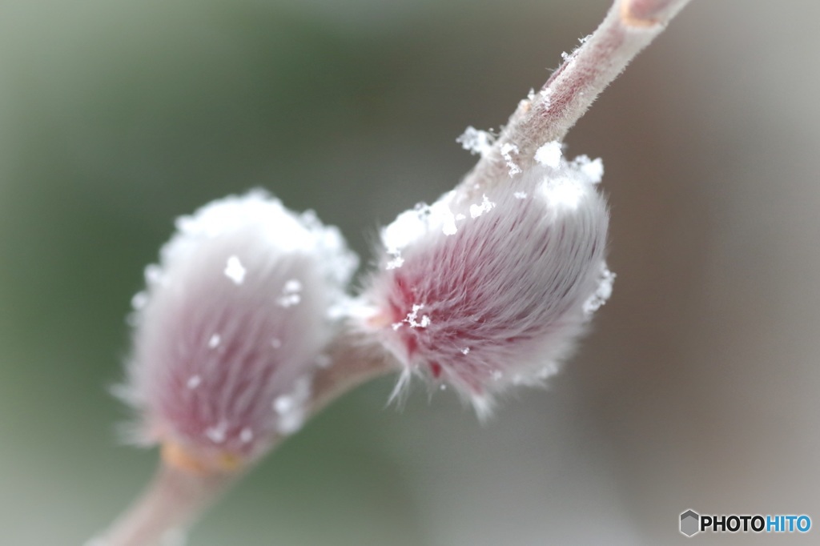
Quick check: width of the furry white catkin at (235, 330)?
1.1 centimeters.
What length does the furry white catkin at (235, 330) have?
1.6 centimeters.
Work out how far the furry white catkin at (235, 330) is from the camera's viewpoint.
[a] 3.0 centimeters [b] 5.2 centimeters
b
